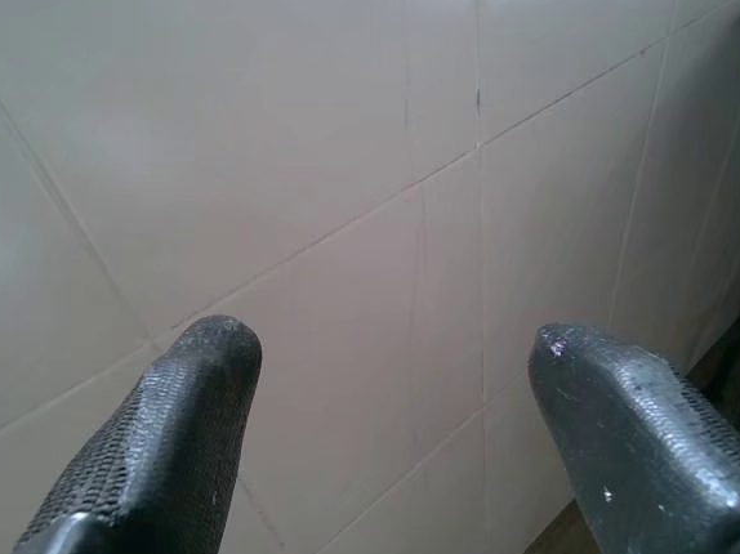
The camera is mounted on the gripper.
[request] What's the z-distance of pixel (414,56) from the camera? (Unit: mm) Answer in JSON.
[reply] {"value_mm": 240}
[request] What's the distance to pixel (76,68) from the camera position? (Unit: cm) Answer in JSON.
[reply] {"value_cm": 15.9}
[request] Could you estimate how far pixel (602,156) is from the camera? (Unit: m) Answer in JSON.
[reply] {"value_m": 0.385}
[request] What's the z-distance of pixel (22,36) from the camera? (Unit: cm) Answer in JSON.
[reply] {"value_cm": 14.8}
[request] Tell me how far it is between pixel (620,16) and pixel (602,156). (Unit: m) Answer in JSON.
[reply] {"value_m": 0.097}
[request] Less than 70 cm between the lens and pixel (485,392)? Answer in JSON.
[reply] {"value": true}
